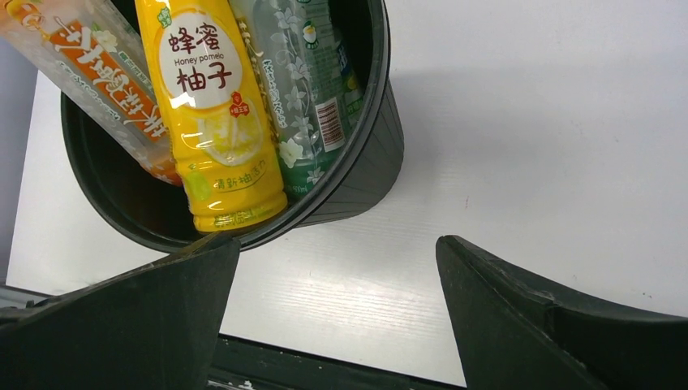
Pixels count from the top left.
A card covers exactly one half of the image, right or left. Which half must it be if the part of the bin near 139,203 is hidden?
left
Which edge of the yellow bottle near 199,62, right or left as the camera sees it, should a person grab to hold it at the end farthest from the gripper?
left
